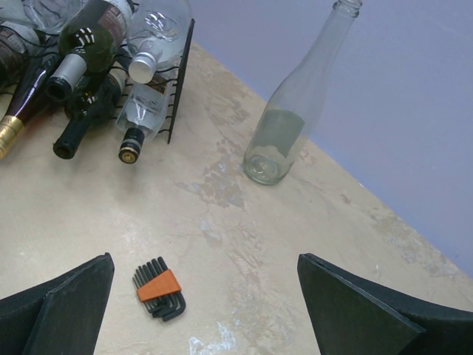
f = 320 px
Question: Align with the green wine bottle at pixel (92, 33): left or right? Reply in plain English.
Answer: Easy: left.

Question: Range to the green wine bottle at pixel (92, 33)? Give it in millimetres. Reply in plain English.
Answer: The green wine bottle at pixel (92, 33) sits about 434 mm away.

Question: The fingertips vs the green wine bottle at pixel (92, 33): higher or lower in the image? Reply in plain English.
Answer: The fingertips are lower in the image.

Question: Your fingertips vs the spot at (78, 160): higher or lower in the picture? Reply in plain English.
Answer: In the picture, the fingertips appear lower than the spot at (78, 160).

